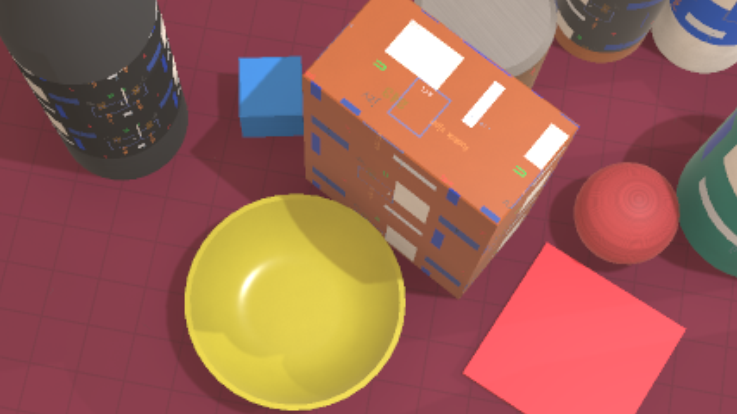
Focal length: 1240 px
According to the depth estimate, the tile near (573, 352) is 0.699m from the camera.
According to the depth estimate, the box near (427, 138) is 0.566m from the camera.
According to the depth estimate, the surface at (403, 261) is 0.713m from the camera.
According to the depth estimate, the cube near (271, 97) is 0.700m from the camera.
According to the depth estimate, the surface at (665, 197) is 0.675m from the camera.
